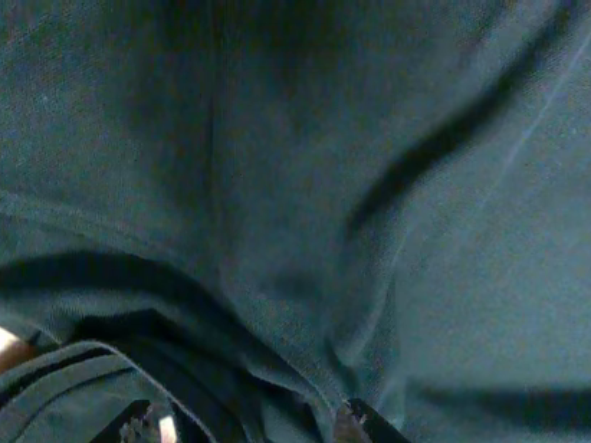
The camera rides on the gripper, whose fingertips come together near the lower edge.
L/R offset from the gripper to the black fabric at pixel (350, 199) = 3.6cm to the right
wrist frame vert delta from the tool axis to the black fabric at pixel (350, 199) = 1.8cm up
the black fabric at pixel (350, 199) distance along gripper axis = 8.8cm
